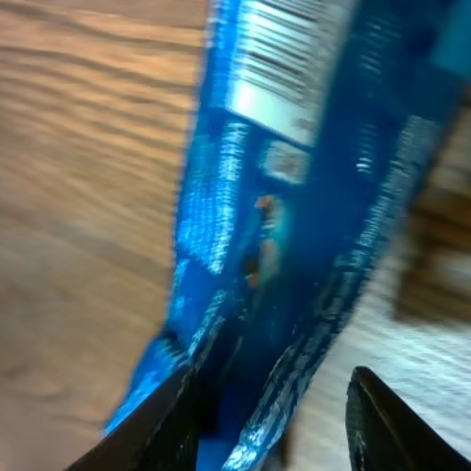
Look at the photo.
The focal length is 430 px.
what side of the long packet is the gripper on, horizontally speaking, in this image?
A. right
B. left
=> B. left
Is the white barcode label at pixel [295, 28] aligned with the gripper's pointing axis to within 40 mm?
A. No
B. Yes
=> A. No
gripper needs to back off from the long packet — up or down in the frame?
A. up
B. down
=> B. down
